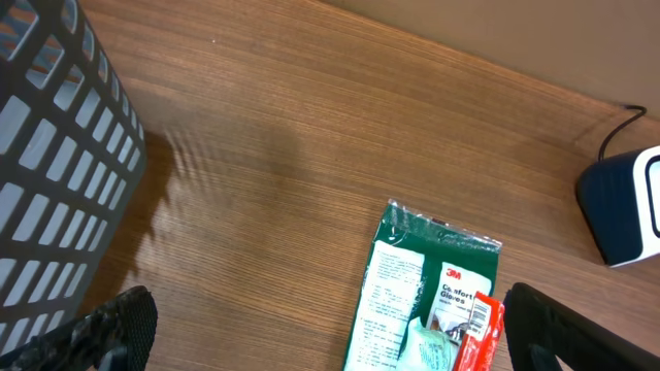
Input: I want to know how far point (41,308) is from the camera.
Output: Depth: 0.227 meters.
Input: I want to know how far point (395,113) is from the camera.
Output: Depth: 0.407 meters.
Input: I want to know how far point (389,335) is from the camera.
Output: Depth: 0.315 meters.
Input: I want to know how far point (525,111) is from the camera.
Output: Depth: 0.435 meters.
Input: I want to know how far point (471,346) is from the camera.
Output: Depth: 0.317 meters.
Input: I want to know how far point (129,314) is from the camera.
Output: Depth: 0.080 meters.
